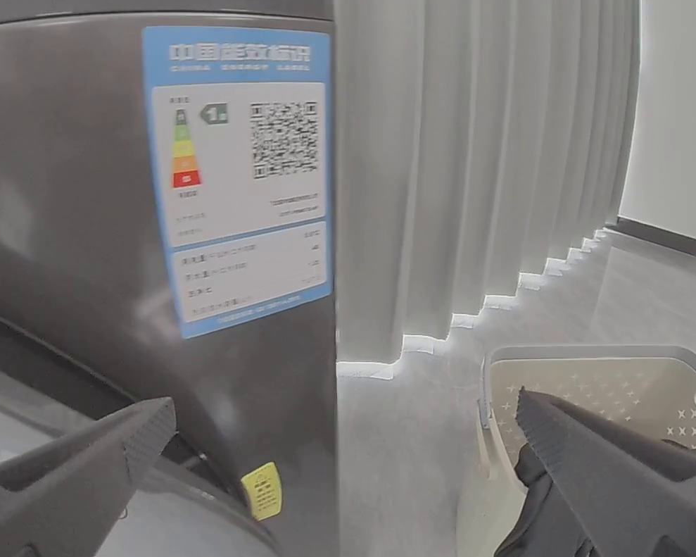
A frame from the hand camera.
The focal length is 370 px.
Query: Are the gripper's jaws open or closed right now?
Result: Open
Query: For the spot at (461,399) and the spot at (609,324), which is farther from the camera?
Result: the spot at (609,324)
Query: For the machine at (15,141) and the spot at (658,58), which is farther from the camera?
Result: the spot at (658,58)
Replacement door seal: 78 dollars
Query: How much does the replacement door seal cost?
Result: The replacement door seal costs 78 dollars.
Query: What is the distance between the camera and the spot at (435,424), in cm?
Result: 82.4 cm
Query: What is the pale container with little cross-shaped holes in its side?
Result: A laundry basket
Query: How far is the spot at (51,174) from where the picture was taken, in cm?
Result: 8.6 cm
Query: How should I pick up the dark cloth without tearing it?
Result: Pinch a fold and lift gently
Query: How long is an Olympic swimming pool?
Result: 50 metres
